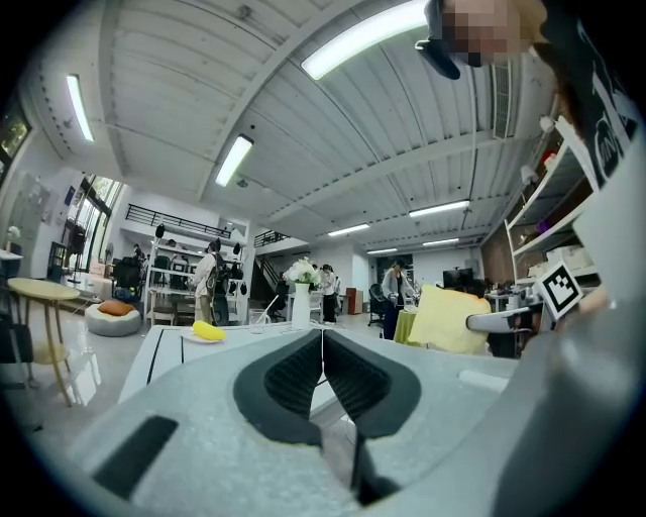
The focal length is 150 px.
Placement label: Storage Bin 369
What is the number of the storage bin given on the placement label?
Storage Bin 369.
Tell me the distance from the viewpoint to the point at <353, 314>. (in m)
5.21
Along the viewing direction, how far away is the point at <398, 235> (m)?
5.07
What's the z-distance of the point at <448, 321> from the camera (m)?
0.20
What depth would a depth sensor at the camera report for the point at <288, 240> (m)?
5.52
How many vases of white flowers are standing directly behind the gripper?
There is one vase of white flowers.
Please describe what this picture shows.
The picture is a wide-angle view past a dark-padded gripper into a bright, open workspace with a white corrugated ceiling, shelving, furniture and several people.
